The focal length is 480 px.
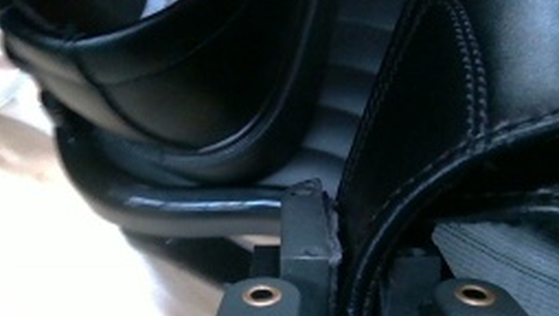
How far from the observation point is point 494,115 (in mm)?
76

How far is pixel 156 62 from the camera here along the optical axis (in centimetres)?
11.9

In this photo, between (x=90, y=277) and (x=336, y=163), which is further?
(x=90, y=277)

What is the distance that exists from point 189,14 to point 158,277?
0.688 ft

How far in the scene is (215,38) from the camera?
0.124 m

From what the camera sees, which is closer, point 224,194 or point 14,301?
point 224,194

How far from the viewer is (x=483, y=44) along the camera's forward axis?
0.084 metres

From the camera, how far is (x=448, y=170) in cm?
7.5

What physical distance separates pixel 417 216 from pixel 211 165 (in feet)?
0.339

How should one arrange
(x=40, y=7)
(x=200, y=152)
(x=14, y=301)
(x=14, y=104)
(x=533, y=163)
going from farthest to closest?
(x=14, y=104) → (x=14, y=301) → (x=200, y=152) → (x=40, y=7) → (x=533, y=163)

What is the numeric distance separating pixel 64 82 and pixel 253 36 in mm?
51

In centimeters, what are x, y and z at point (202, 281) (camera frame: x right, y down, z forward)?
(-4.6, 7.5, 28.4)

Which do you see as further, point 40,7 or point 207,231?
point 207,231

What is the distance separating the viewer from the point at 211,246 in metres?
0.286

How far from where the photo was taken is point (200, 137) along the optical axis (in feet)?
0.518

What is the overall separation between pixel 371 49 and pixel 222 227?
0.304 feet

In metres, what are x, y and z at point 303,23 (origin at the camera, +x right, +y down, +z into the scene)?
(0.008, -0.043, 0.157)

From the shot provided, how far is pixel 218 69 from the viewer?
13.4 centimetres

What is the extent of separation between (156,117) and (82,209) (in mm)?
212

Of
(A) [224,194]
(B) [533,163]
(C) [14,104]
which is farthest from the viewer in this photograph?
(C) [14,104]

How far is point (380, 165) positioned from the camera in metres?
0.090

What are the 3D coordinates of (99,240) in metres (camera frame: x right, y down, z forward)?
(-0.115, 0.053, 0.306)
